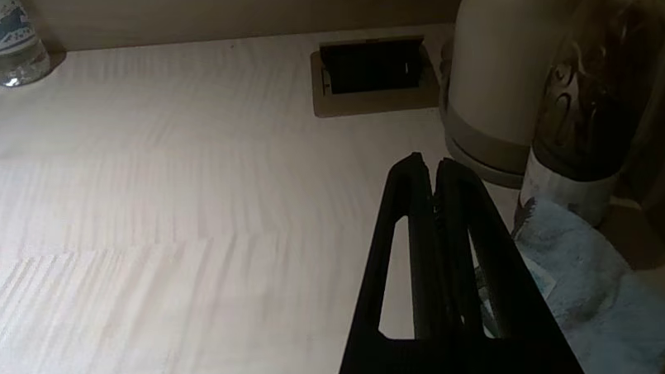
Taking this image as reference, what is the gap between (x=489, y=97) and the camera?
0.419 meters

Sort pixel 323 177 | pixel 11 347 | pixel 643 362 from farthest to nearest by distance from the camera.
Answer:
pixel 323 177 → pixel 11 347 → pixel 643 362

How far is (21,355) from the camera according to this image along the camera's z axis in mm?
385

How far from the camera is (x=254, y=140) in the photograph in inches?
21.04

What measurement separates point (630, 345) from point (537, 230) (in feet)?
0.305

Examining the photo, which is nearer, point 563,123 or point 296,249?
point 563,123

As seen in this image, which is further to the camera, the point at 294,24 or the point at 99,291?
the point at 294,24

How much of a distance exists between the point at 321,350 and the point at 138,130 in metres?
0.314

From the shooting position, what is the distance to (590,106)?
0.987ft

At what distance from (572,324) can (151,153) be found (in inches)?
15.87

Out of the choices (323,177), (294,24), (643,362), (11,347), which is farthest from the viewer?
(294,24)

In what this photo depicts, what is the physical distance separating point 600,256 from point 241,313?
0.255m

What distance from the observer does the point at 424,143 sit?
1.685 ft

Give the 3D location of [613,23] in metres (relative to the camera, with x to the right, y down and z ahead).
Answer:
(0.154, -0.090, 0.276)

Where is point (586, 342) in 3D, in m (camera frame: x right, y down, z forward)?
(0.163, 0.100, 0.323)

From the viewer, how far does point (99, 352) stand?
382 mm

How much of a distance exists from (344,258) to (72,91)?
386mm

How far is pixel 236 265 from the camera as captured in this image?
1.401 ft

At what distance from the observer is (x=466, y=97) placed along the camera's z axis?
442 millimetres

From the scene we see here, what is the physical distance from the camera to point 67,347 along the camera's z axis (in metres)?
0.386

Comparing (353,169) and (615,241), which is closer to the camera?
(615,241)

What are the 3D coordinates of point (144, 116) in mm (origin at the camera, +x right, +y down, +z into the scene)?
(-190, -72, 573)

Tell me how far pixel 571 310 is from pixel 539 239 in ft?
0.165
